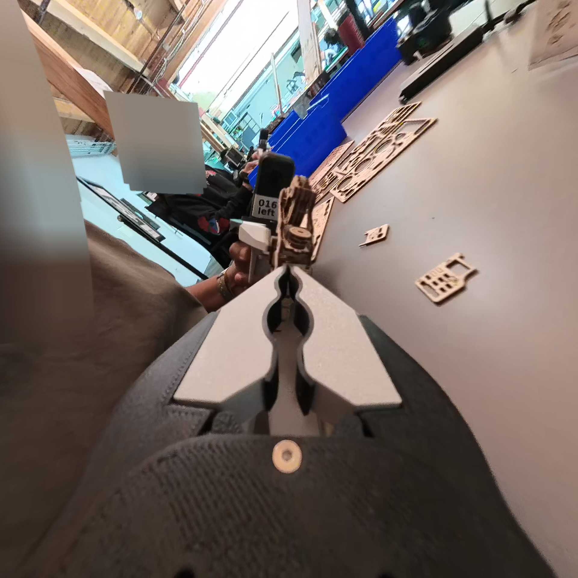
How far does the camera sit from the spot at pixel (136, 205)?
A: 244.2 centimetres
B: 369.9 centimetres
B
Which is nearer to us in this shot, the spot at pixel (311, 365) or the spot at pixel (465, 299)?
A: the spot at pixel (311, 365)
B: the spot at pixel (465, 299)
A
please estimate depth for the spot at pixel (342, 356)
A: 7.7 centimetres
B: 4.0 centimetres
A
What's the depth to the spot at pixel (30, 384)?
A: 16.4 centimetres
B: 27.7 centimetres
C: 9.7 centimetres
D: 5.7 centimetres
A
